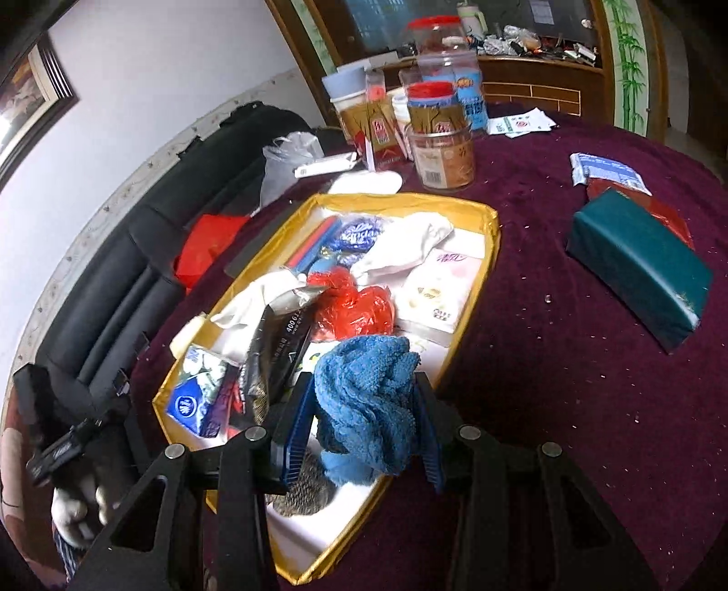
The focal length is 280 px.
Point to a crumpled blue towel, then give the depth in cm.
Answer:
(369, 405), 9.9 cm

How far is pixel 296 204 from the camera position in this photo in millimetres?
408

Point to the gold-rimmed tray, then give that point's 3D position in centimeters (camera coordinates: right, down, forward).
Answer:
[494, 237], at (11.0, -5.7, 21.1)

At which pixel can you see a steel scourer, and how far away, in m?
(305, 491), 0.137 m

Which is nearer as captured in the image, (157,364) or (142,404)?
(142,404)

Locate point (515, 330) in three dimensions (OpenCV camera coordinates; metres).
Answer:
(0.119, 0.019, 0.195)

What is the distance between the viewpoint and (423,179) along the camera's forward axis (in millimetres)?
329

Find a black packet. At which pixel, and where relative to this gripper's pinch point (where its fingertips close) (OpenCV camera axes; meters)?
[278,350], offset (-0.061, -0.005, 0.061)

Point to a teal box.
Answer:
(637,268)

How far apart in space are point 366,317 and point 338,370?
84 millimetres

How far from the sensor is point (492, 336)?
0.651 feet

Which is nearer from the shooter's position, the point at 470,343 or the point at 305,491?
the point at 305,491

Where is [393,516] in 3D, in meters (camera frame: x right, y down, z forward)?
(0.020, 0.138, 0.145)

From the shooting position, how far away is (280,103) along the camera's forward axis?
4.236 feet

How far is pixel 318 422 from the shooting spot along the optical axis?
106 mm

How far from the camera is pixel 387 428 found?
0.309 feet

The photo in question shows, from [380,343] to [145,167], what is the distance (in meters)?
1.46

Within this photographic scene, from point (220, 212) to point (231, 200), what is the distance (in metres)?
0.08

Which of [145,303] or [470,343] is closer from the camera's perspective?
[470,343]

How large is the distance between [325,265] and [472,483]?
23.0 cm

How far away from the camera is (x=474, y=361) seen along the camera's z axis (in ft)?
0.63

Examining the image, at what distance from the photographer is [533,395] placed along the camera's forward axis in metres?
0.16

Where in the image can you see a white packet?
[605,168]
